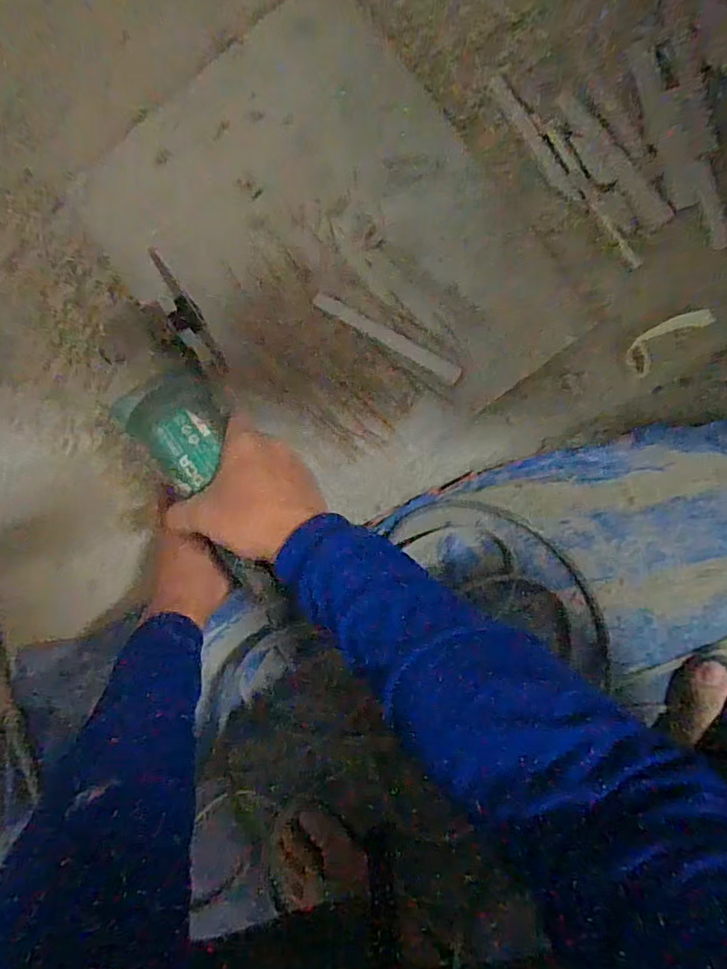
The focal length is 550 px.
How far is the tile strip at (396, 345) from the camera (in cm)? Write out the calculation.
Endpoints: (315, 295), (459, 379)
Actual size ≈ 14.9 cm
Apparent size = √((459 − 315)² + (379 − 295)²) = 167 px
Distance = focal length × actual size / apparent size = 550 × 14.9 / 167 = 49.1 cm
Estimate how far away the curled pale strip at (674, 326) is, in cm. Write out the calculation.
Endpoints: (629, 369), (708, 309)
Actual size ≈ 8.6 cm
Apparent size = √((708 − 629)² + (369 − 309)²) = 99 px
Distance = focal length × actual size / apparent size = 550 × 8.6 / 99 = 47.8 cm
